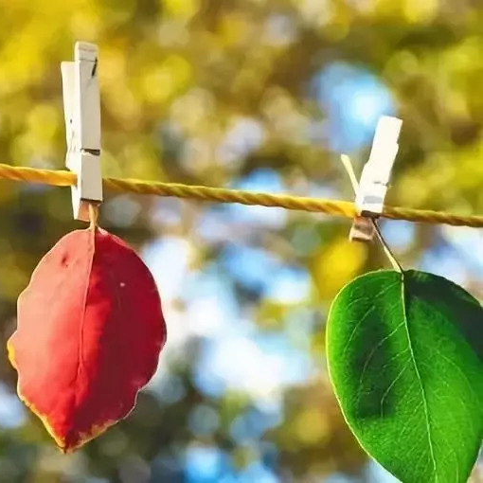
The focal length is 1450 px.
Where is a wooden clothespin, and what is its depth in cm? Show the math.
Position in the image: (82, 127)
Edges: (80, 42), (86, 220)
Apparent size = sqrt((86 - 80)^2 + (220 - 42)^2) = 178 px
True size: about 4.5 cm
Depth = focal length * true size / apparent size = 1450 * 4.5 / 178 = 36.7 cm
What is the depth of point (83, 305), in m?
0.365
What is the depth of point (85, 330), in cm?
36.3
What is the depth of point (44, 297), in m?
0.369
